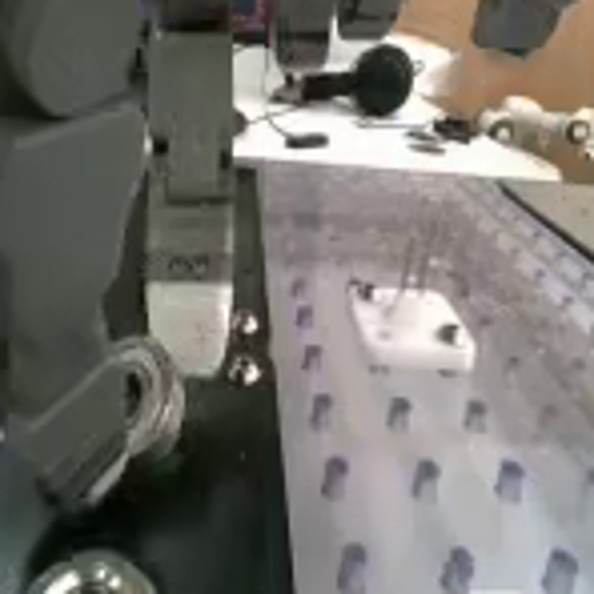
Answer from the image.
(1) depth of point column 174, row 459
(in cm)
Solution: 13.3 centimeters
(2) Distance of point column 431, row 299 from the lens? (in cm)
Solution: 22.1 centimeters
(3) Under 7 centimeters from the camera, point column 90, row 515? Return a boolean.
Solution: False
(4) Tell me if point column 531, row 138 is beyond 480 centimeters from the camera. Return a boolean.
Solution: False
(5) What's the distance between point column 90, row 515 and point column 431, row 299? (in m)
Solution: 0.146 meters
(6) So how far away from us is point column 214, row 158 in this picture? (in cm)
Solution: 15.2 centimeters
